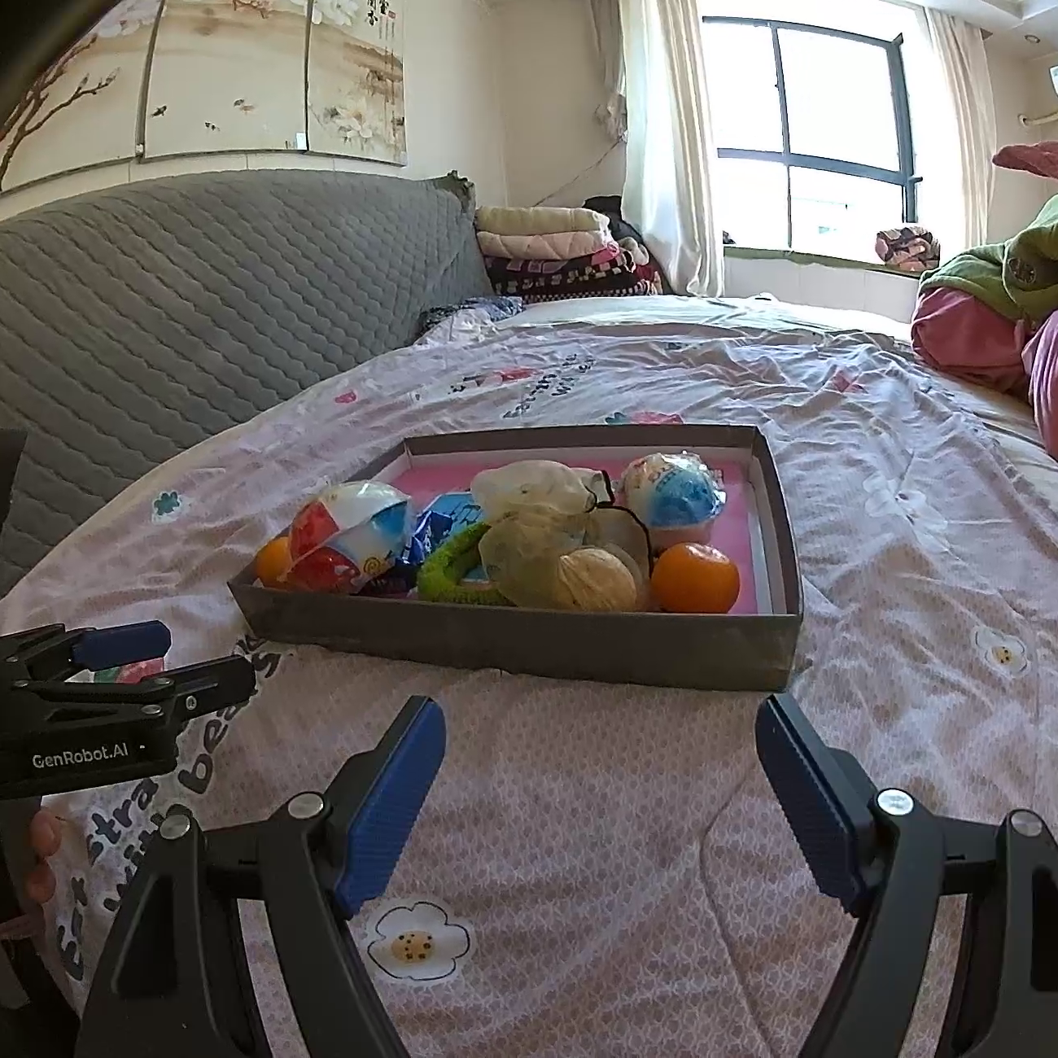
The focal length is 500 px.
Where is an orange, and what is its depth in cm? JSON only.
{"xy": [692, 578], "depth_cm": 20.2}
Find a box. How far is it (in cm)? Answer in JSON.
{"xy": [741, 648], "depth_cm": 18.1}
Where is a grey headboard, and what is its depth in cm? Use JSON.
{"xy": [263, 262], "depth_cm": 69.6}
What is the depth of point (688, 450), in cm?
36.8
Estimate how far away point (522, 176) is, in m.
2.127
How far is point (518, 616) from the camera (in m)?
0.193
